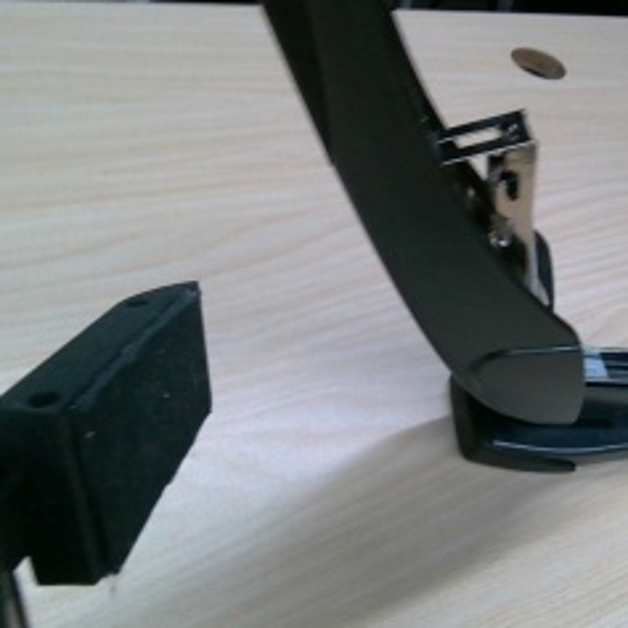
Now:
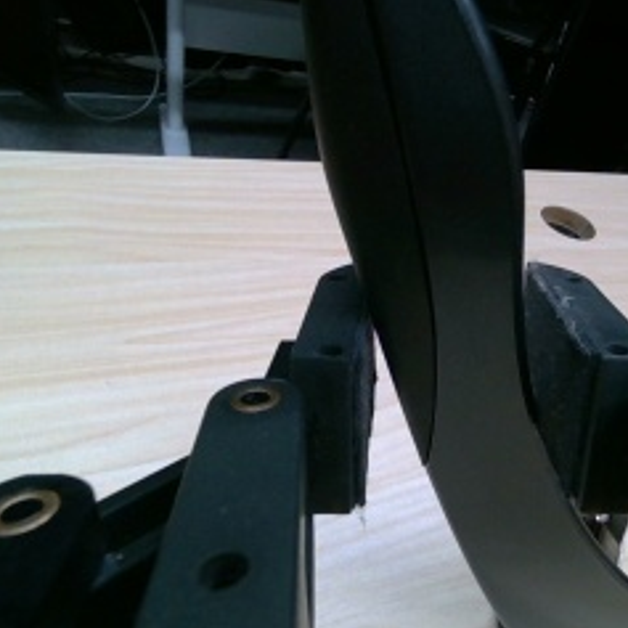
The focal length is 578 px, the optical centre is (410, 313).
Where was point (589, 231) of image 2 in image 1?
[559, 72]
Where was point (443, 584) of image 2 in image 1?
[402, 363]
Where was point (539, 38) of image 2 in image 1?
out of view
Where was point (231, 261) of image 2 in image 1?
[198, 100]
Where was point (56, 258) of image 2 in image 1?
[26, 99]
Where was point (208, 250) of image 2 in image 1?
[174, 91]
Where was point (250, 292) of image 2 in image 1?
[218, 129]
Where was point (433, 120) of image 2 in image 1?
moved
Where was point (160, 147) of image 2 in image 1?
hidden
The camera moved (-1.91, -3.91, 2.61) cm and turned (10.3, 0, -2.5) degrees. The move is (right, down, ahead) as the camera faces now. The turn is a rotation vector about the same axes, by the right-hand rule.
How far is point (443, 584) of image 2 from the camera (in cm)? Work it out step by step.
Match in image 1: (402, 363)
Lens distortion: small
Corrected for the turn = (402, 363) rotated by (-10.3, 0, 2.5) degrees = (397, 470)
Parallax in y = 470 - 584 = -114 px
Pixels from centre = 470 - 313 = 157 px
Depth = (focal length * move down - pixels from centre * move ahead) / parallax = (578 * (-3.91) - 157 * 2.61) / (-114) = (-2259.98 - 409.77) / (-114) = -2669.75 / (-114) = 23.4 cm
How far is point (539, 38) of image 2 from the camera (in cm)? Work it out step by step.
Match in image 1: out of view, so can't triangulate
Depth by eye ≈ 126.9 cm
